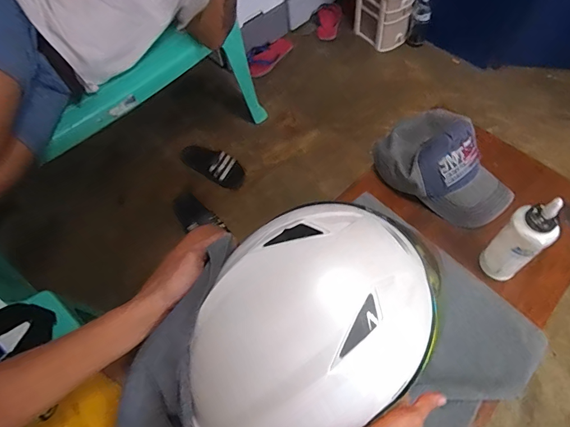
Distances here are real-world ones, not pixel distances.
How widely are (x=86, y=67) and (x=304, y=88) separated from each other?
824 millimetres

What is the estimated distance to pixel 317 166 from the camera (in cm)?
140.6

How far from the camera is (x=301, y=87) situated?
1577mm

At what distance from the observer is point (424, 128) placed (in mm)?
718

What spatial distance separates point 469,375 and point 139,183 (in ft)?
3.86

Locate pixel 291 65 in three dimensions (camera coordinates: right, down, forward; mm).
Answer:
(30, -613, 1639)

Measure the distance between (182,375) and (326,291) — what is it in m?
0.20

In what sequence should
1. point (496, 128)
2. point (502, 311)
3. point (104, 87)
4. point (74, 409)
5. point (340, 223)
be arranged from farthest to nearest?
point (496, 128) > point (104, 87) > point (502, 311) > point (74, 409) > point (340, 223)

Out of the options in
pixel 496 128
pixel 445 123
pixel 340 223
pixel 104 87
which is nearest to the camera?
pixel 340 223

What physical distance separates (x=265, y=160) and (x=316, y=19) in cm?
78.8

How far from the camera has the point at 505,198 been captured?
2.163 feet

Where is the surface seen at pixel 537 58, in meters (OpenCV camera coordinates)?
(1.059, -0.650, 1.559)

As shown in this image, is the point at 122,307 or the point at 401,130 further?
the point at 401,130

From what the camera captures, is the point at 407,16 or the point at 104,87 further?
the point at 407,16

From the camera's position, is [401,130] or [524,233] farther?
[401,130]

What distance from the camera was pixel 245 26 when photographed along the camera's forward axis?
1.59m

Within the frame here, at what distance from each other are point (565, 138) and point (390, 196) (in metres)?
1.12

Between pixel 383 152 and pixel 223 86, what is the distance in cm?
107.5

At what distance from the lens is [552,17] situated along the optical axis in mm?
1428

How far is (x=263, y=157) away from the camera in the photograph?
141.5cm

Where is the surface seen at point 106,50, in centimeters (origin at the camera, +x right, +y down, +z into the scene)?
(-41.9, -38.5, 97.6)

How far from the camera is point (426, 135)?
2.337 ft

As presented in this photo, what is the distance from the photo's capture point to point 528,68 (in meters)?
1.59
